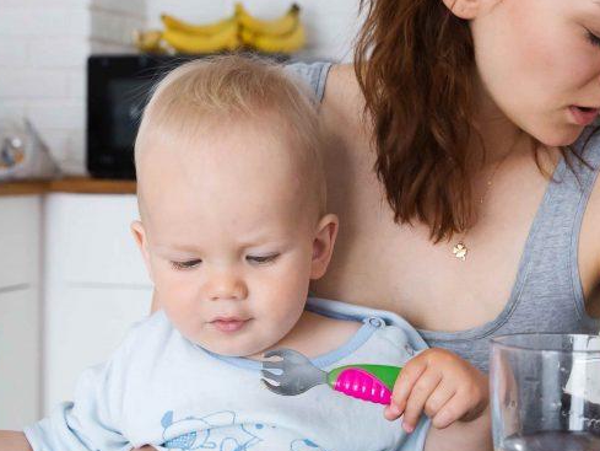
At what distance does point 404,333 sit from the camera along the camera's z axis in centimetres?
124

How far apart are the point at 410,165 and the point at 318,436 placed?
13.3 inches

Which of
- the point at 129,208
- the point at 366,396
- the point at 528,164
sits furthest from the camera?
the point at 129,208

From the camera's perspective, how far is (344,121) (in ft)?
4.66

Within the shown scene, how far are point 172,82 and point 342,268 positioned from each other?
286 millimetres

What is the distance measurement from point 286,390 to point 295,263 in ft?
0.39

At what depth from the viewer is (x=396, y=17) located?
4.37ft

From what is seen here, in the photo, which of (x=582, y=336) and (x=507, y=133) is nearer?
(x=582, y=336)

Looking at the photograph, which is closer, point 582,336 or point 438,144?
point 582,336

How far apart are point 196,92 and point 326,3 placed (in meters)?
2.67

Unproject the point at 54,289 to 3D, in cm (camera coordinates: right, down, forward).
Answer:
(-62, 16, 335)

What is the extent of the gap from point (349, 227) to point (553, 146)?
23 centimetres

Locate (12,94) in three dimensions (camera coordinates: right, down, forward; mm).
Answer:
(-797, -364, 3670)

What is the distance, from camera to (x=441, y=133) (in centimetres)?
134

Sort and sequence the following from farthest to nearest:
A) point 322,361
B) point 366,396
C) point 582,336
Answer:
point 322,361
point 366,396
point 582,336

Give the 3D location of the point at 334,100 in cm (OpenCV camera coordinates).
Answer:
(4, -14, 144)

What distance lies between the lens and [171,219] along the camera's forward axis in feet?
3.68

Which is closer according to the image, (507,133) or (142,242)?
(142,242)

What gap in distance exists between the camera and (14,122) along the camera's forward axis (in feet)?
12.0

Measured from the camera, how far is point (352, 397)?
1107 millimetres

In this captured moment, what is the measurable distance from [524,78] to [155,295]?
42 cm

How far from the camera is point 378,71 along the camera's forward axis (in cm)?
137

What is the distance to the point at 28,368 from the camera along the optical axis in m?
3.30
